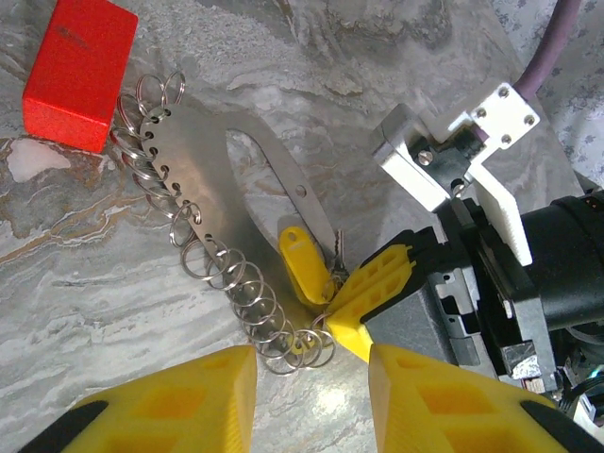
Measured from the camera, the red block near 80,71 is 14.6 cm away.
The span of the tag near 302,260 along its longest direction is 4.9 cm.
